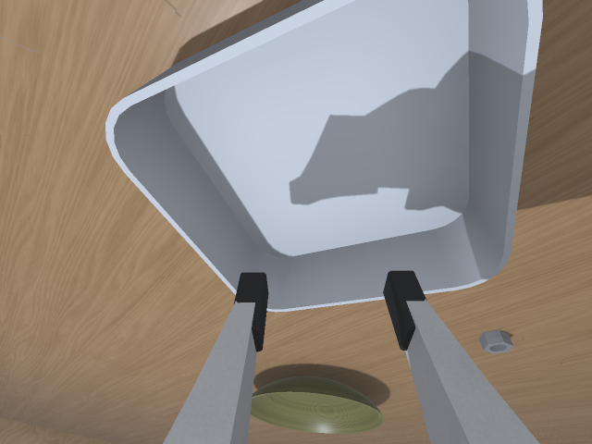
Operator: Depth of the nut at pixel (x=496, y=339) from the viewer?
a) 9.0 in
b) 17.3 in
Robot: a
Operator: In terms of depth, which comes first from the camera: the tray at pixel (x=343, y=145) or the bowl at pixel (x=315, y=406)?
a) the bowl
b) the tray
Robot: b
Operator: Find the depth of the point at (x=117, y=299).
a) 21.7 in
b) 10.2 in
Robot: b
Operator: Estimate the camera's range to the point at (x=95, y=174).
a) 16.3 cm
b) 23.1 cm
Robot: a
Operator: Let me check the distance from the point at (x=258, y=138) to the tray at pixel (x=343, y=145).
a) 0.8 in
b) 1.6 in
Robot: b
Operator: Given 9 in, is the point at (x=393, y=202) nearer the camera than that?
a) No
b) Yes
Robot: b
